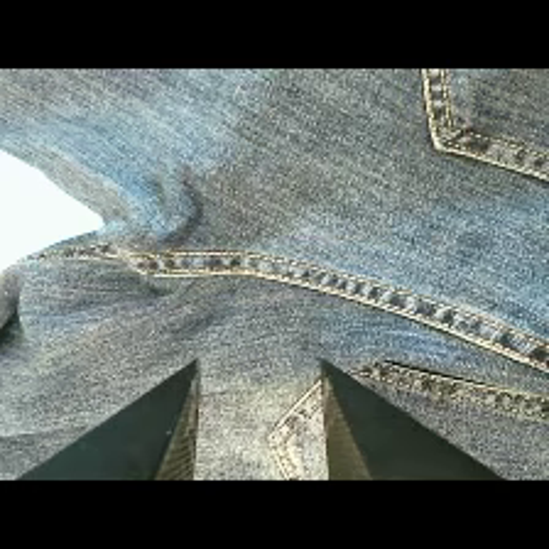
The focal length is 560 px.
From the viewpoint of this photo, the spot at (395, 175) is 226 millimetres away.
The depth of the spot at (182, 101) is 243 millimetres.
The spot at (270, 148) is at a depth of 234 millimetres.
